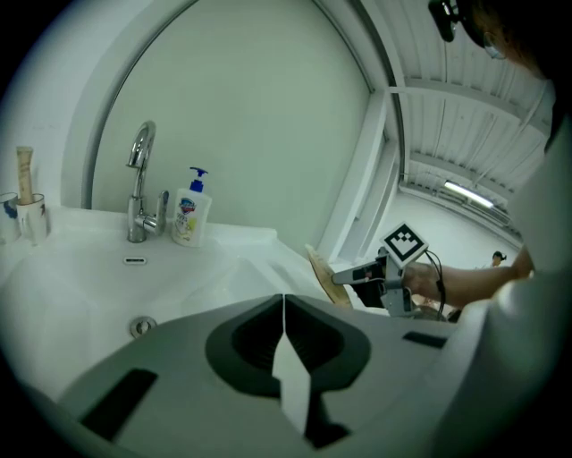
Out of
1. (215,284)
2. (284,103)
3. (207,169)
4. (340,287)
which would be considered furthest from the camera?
(284,103)

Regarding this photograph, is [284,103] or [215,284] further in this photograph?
[284,103]

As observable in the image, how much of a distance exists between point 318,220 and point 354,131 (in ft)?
3.007

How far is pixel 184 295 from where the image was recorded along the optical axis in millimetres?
290

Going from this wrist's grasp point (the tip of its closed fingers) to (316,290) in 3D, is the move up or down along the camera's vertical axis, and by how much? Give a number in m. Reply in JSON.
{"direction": "down", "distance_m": 0.125}

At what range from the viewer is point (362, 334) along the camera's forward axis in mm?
49

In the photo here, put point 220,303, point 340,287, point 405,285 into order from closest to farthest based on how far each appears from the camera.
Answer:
point 405,285 → point 340,287 → point 220,303

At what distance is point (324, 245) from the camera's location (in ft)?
4.174

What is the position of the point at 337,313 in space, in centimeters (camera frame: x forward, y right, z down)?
(7.1, 3.2, 5.2)

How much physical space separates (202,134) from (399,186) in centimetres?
419.6

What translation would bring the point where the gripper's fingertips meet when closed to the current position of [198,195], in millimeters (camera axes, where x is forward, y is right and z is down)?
(177, -214, -131)

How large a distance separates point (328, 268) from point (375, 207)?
1.973 meters

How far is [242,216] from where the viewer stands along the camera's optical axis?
0.646 metres

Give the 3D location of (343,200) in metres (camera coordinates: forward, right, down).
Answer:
(1.192, 0.549, -0.256)

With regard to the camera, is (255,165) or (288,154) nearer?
(255,165)

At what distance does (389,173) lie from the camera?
166.6 centimetres

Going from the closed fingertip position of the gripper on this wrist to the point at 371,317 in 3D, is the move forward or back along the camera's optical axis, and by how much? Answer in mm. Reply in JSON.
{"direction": "back", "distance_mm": 48}

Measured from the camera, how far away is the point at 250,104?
0.441 metres

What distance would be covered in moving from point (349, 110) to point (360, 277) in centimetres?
132.4

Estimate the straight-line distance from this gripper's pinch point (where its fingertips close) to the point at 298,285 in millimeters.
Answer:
275

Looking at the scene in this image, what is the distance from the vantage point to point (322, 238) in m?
1.292

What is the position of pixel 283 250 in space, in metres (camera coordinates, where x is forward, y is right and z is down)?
(0.550, -0.005, 0.091)

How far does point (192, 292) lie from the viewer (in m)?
0.308

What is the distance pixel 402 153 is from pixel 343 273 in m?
3.199

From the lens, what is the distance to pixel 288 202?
32.15 inches

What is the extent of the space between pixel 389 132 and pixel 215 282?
2.736m
